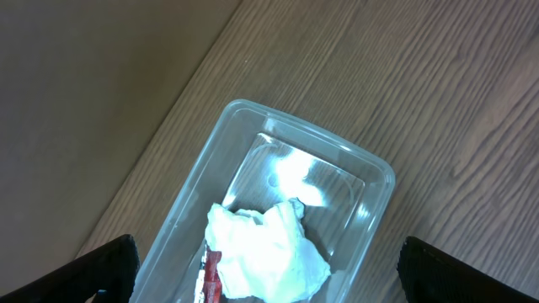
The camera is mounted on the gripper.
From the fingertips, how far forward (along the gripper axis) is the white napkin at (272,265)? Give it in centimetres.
15.9
